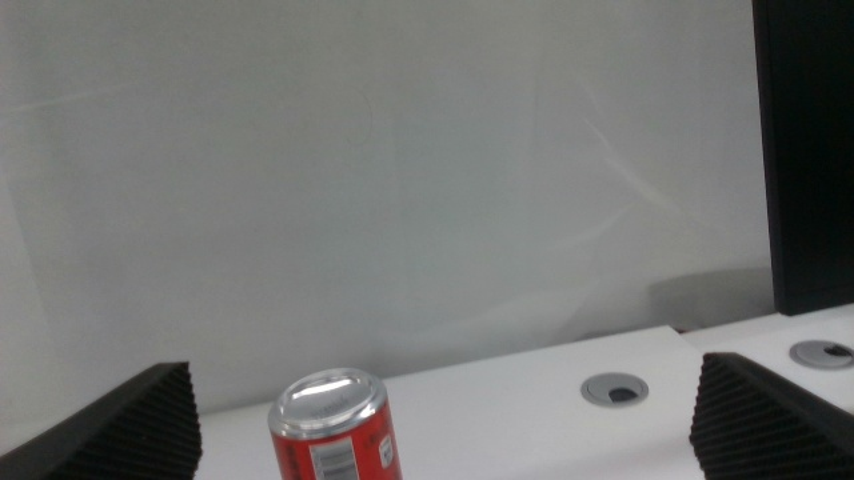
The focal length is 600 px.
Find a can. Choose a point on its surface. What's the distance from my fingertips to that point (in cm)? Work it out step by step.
Where the fingertips would meet: at (455, 405), depth ≈ 11.9 cm
Can: at (330, 414), depth ≈ 27.1 cm
Forward = object depth − fingertip depth = 27.1 − 11.9 = 15.2 cm
Right of the fingertips ≈ -4.7 cm
Down from the fingertips ≈ 4.5 cm
Total distance = √(forward² + right² + down²) = √(15.2² + (-4.7)² + 4.5²) = 16.5 cm
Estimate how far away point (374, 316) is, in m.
0.622
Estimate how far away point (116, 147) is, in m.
0.534
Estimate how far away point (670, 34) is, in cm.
61.9
